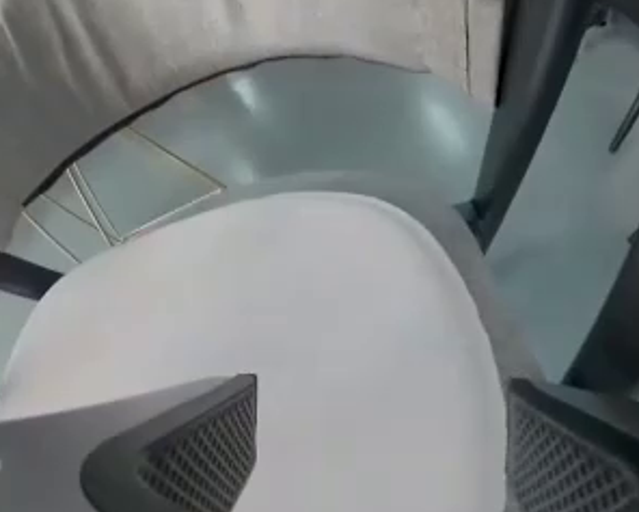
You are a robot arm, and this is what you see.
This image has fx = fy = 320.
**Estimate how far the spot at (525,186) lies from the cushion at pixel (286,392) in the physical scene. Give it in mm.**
Approximately 747 millimeters.

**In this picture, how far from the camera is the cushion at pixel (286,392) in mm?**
Approximately 211 millimeters.

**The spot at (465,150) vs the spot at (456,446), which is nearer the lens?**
The spot at (456,446).

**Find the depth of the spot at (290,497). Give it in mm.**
Approximately 176 millimeters.

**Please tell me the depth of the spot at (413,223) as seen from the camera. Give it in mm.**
Approximately 213 millimeters.

